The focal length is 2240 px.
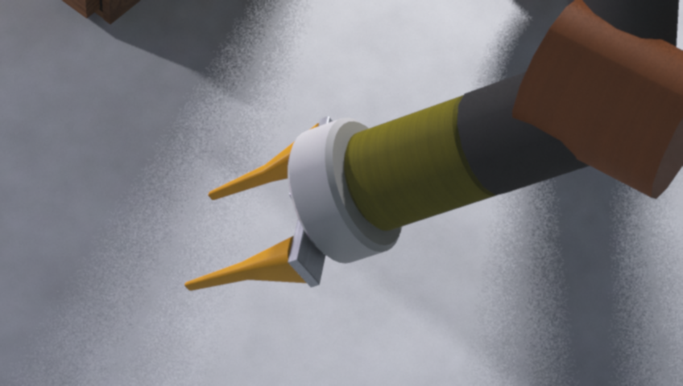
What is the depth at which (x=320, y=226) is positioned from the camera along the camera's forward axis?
106.7 centimetres

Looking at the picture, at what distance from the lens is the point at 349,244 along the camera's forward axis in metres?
1.071

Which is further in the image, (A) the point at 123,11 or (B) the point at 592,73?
(A) the point at 123,11

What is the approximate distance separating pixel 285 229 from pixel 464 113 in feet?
1.075

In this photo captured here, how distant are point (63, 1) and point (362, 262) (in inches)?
10.60

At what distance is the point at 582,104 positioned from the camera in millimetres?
994

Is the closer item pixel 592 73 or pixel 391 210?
pixel 592 73

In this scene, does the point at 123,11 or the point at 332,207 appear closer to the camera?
the point at 332,207

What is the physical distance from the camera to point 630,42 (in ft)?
3.277

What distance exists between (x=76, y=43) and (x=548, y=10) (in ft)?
1.007

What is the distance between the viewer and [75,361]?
128.5 cm

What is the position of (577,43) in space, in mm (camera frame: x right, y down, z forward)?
(105, -67, 997)

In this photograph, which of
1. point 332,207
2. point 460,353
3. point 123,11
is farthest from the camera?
point 123,11

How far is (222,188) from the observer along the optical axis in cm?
115.2

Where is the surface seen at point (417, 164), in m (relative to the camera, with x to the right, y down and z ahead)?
(0.036, -0.013, 1.046)

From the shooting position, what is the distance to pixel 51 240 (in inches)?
52.48

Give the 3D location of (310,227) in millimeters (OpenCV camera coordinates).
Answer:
(-15, 17, 1069)

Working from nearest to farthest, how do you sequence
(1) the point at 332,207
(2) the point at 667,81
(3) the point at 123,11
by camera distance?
(2) the point at 667,81 < (1) the point at 332,207 < (3) the point at 123,11

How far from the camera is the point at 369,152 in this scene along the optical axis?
1.061 meters

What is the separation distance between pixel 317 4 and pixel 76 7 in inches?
6.14

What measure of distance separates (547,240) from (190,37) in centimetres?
26.8

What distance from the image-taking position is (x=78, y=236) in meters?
1.336

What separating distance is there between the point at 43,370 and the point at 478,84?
0.338m
